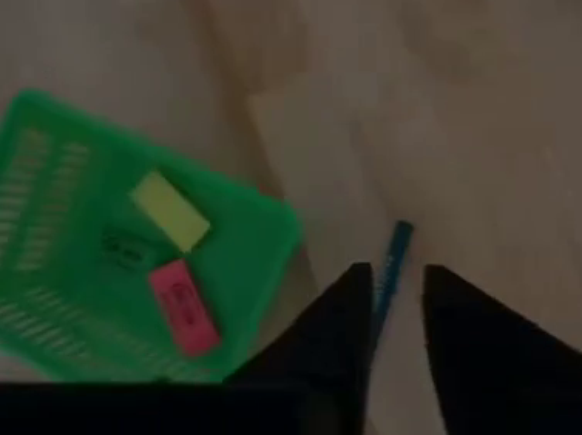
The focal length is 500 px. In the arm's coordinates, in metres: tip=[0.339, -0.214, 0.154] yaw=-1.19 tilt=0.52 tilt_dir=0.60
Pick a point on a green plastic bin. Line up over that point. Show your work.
Green plastic bin: at (20, 210)
Going straight down, the gripper lands at: (419, 290)
Gap right in the picture ≈ -0.204 m
Gap up in the picture ≈ 0.042 m
Picture right, in the arm's axes = (cos(yaw), sin(yaw)) = (cos(-1.19), sin(-1.19)) = (0.372, -0.928)
Picture up, in the arm's axes = (-sin(yaw), cos(yaw)) = (0.928, 0.372)
Move = gap right × picture right + gap up × picture up = -0.204 × (0.372, -0.928) + 0.042 × (0.928, 0.372) = (-0.037, 0.205) m
Goal = tip + move = (0.339, -0.214) + (-0.037, 0.205) = (0.302, -0.009) m
Length of the move = √((-0.037)² + 0.205²) = 0.208 m
Already lined up (within 0.02 m)? 0.208 ≥ 0.02, so no
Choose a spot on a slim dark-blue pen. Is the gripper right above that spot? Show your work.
Slim dark-blue pen: at (392, 267)
Going straight down, the gripper lands at: (419, 290)
Gap right in the picture ≈ -0.014 m
Gap up in the picture ≈ 0.012 m
Picture right, in the arm's axes = (cos(yaw), sin(yaw)) = (cos(-1.19), sin(-1.19)) = (0.372, -0.928)
Picture up, in the arm's axes = (-sin(yaw), cos(yaw)) = (0.928, 0.372)
Move = gap right × picture right + gap up × picture up = -0.014 × (0.372, -0.928) + 0.012 × (0.928, 0.372) = (0.006, 0.017) m
Goal = tip + move = (0.339, -0.214) + (0.006, 0.017) = (0.345, -0.197) m
Length of the move = √(0.006² + 0.017²) = 0.018 m
Lined up (within 0.02 m)? 0.018 < 0.02, so yes
